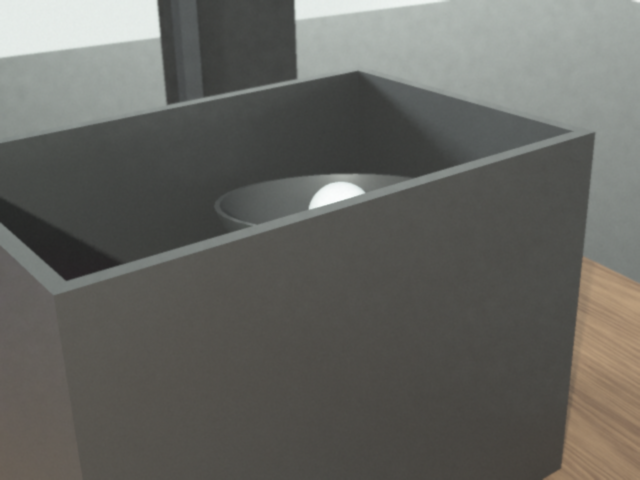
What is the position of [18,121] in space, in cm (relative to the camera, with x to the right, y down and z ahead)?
(-117.1, -46.0, 356.4)

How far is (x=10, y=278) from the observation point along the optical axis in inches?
14.54

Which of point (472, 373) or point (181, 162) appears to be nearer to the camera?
point (472, 373)

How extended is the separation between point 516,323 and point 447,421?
6.5 centimetres

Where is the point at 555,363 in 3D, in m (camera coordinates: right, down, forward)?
(0.137, 0.072, 0.535)

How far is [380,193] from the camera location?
1.350 feet

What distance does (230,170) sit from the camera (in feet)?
1.93

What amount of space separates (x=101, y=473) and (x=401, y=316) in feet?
0.52

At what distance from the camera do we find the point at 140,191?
1.819ft

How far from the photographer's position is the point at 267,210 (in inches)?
22.66

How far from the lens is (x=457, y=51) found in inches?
177.66

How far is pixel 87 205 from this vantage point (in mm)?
536

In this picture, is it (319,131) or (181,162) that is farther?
(319,131)

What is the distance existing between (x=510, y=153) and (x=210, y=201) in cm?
21.0

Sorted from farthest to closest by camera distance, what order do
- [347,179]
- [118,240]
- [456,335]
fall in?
[347,179] → [118,240] → [456,335]

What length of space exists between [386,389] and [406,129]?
210mm

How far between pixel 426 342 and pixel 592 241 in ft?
6.75

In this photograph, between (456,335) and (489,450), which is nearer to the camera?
(456,335)

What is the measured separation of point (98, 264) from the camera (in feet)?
1.81

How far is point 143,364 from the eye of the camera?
0.36 meters

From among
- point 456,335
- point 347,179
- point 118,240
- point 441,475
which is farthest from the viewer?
point 347,179

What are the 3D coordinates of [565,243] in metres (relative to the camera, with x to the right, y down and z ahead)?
(0.135, 0.002, 0.503)

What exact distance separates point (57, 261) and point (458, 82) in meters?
3.57
